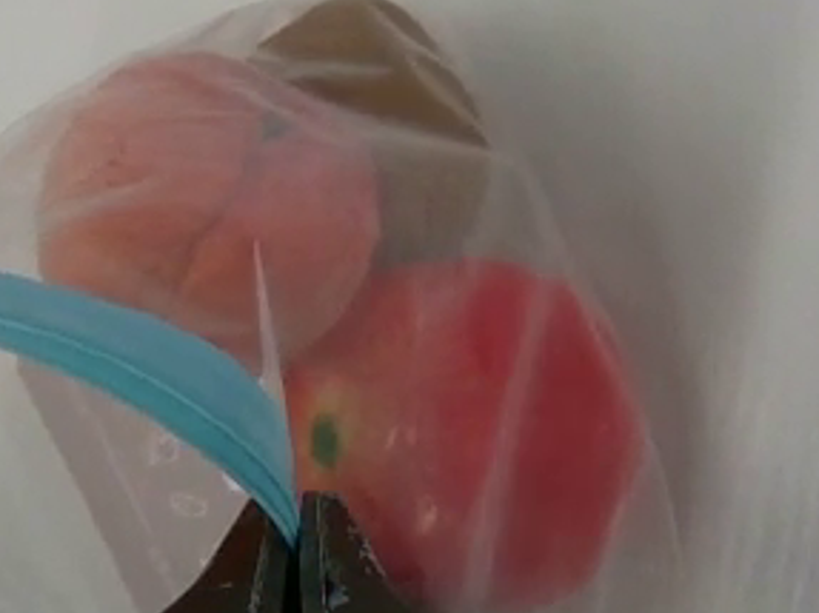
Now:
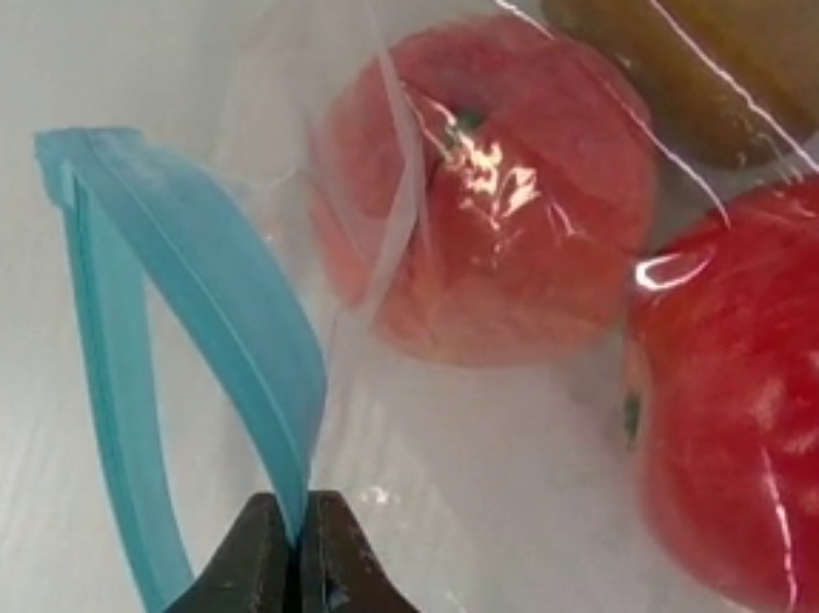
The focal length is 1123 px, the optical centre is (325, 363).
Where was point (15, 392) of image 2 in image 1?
hidden
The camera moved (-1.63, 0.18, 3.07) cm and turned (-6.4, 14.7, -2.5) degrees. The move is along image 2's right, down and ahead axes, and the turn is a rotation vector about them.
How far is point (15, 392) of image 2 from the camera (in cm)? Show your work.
Match in image 1: hidden, so can't triangulate
Depth ~ 27.1 cm
